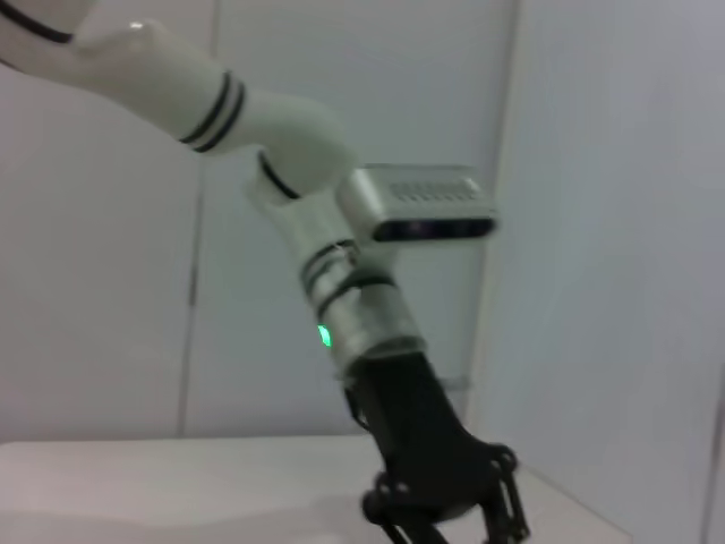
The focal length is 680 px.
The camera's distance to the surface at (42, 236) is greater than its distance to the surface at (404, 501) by 39 centimeters.
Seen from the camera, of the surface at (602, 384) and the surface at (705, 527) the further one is the surface at (602, 384).
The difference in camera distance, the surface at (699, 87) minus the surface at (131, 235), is -17 centimeters.
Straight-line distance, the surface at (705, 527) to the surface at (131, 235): 63 centimeters.
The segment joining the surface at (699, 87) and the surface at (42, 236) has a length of 67 centimeters.
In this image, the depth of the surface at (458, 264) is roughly 91 centimeters.
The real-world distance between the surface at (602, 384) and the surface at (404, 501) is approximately 40 centimeters.
